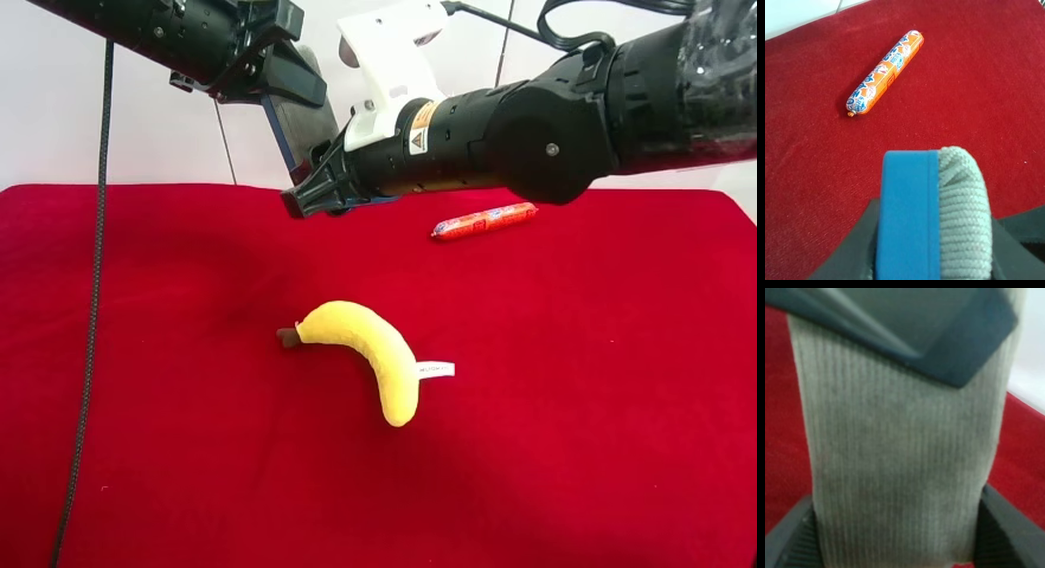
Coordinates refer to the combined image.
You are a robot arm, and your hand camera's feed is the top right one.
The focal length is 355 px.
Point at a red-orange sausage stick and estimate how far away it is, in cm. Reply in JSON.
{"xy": [885, 72], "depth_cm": 44.5}
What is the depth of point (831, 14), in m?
0.49
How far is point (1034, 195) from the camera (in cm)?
50.8
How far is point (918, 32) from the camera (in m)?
0.50
